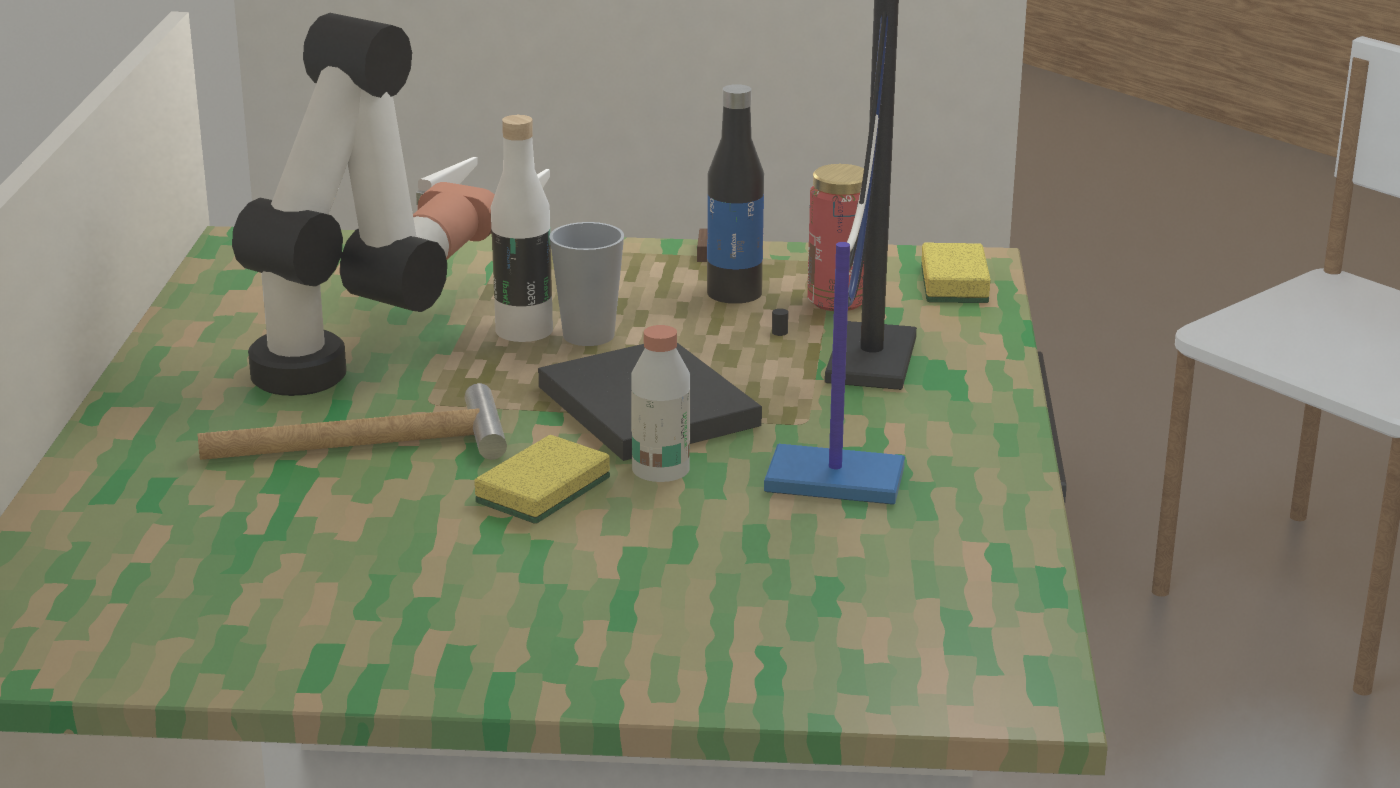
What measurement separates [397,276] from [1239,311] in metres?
1.750

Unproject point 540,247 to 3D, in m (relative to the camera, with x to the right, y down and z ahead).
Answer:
(-0.162, -0.149, 2.258)

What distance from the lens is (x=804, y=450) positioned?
2046mm

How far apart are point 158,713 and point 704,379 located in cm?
68.0

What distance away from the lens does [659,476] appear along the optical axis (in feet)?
6.622

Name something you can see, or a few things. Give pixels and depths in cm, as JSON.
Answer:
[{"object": "hammer", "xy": [367, 431], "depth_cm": 206.7}, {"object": "cup", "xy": [587, 280], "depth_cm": 224.5}]

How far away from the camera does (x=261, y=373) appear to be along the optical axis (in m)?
2.175

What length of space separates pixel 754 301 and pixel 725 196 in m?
0.126

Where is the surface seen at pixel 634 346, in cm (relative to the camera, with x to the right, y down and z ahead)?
(-6.6, -4.8, 223.2)

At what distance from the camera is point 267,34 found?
2.729 m

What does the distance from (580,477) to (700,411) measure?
16.7 centimetres

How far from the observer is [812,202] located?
2.330 meters

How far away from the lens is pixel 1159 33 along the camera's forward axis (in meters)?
5.774

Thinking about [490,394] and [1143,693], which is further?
[1143,693]

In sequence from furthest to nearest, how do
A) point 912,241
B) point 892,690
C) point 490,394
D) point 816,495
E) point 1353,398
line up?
1. point 1353,398
2. point 912,241
3. point 490,394
4. point 816,495
5. point 892,690

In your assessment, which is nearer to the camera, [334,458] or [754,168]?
[334,458]

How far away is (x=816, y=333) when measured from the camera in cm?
231.7

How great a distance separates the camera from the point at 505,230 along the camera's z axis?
2244 millimetres
